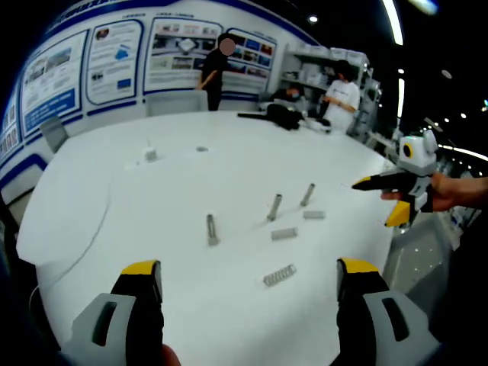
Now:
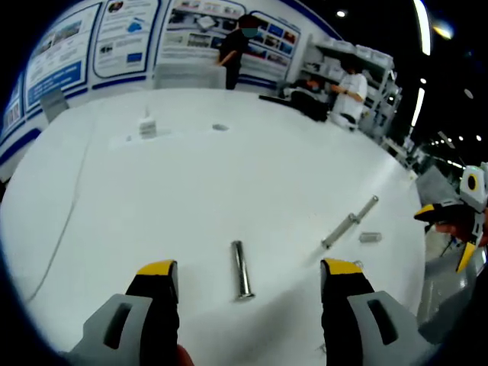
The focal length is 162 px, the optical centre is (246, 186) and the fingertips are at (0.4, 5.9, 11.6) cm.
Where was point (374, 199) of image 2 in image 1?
[312, 185]
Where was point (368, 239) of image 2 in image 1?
[312, 216]
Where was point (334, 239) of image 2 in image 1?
[276, 214]
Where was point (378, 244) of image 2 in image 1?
[323, 220]
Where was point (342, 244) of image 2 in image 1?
[286, 219]
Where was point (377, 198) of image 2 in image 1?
[313, 185]
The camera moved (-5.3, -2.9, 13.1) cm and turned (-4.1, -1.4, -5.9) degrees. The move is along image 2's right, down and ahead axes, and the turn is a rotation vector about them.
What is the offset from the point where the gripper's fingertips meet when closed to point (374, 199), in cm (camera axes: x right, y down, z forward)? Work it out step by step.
In image 1: (312, 185)
Lens distortion: too large to triangulate
Depth by eye ≈ 20.0 cm
Right of the camera ≈ 20.3 cm
Down from the camera ≈ 2.0 cm
From the fingertips = (right, down, depth) − fingertips = (20.3, 2.0, 20.0) − (0.4, 5.9, 11.6) = (19.9, -3.9, 8.4) cm
Would the fingertips close on that exact spot? no
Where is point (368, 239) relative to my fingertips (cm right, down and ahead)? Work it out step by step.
In image 1: (312, 216)
Lens distortion: too large to triangulate
Depth by eye ≈ 19.6 cm
Right of the camera ≈ 19.6 cm
Down from the camera ≈ 8.5 cm
From the fingertips = (right, down, depth) − fingertips = (19.6, 8.5, 19.6) − (0.4, 5.9, 11.6) = (19.2, 2.6, 8.0) cm
Would the fingertips close on that exact spot? no
